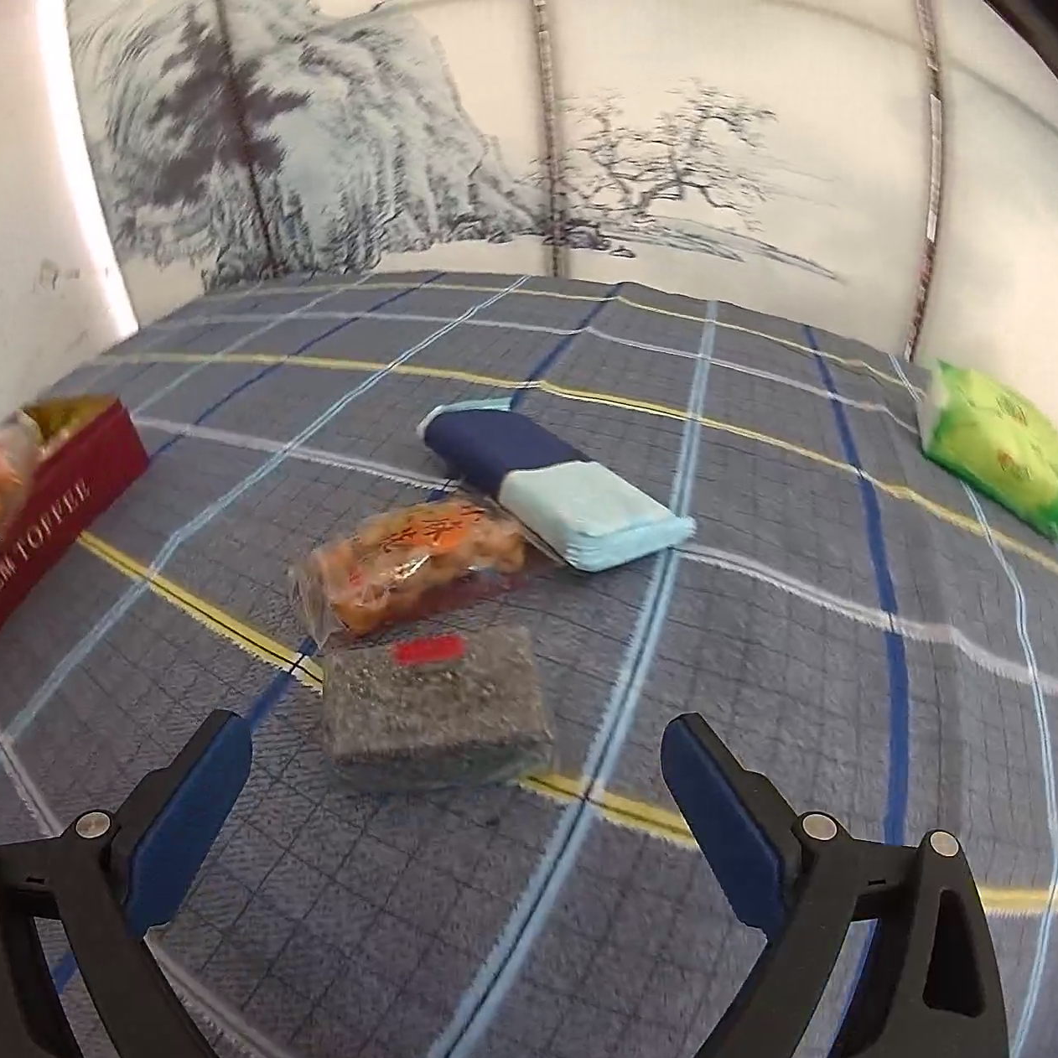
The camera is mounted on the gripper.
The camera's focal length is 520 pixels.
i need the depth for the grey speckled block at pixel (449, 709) 12.9 cm.
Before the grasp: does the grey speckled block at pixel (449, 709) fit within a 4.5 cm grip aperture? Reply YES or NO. NO.
